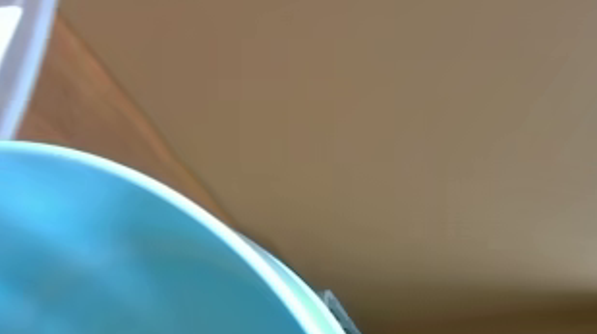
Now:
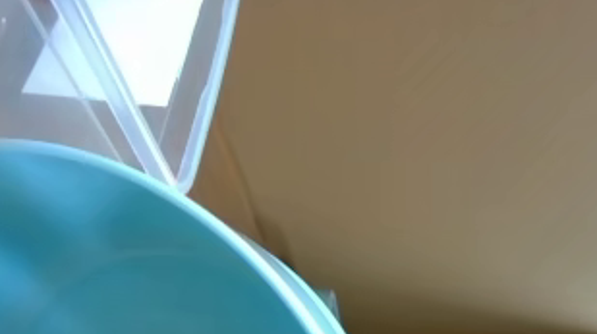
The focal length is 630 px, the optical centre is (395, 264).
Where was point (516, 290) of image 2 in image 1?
[528, 261]
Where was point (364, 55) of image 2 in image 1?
[277, 50]
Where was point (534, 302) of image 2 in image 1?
[550, 270]
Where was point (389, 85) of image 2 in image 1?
[314, 76]
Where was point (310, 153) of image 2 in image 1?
[268, 159]
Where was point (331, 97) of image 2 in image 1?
[264, 99]
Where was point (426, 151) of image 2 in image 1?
[377, 135]
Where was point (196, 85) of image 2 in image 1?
out of view
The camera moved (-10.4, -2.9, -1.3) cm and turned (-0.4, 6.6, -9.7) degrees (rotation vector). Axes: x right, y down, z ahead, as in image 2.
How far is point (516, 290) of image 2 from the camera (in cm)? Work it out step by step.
Match in image 1: (528, 261)
Lens distortion: small
Corrected for the turn = (528, 261) rotated by (0.4, -6.6, 9.7) degrees = (453, 273)
Parallax in x = 453 - 516 = -63 px
Pixels from centre = 453 - 395 = 58 px
Depth = (focal length * move right - pixels from centre * move ahead) / parallax = (630 * (-10.4) - 58 * (-1.3)) / (-63) = (-6552 - (-75.4)) / (-63) = -6476.6 / (-63) = 102.8 cm
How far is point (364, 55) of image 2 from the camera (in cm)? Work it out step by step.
Match in image 1: (277, 50)
Lens distortion: small
Corrected for the turn = (277, 50) rotated by (0.4, -6.6, 9.7) degrees = (240, 16)
Parallax in x = 240 - 364 = -124 px
Pixels from centre = 240 - 395 = -155 px
Depth = (focal length * move right - pixels from centre * move ahead) / parallax = (630 * (-10.4) - (-155) * (-1.3)) / (-124) = (-6552 - 201.5) / (-124) = -6753.5 / (-124) = 54.5 cm
